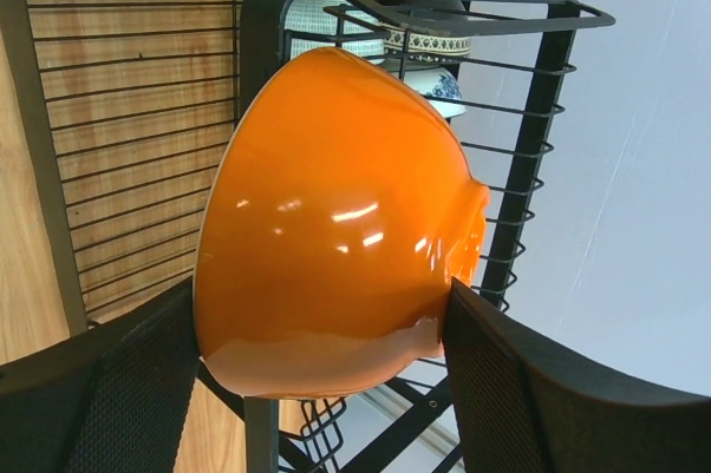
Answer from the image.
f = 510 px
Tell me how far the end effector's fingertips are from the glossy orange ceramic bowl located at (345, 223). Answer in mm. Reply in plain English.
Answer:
It measures 44 mm.
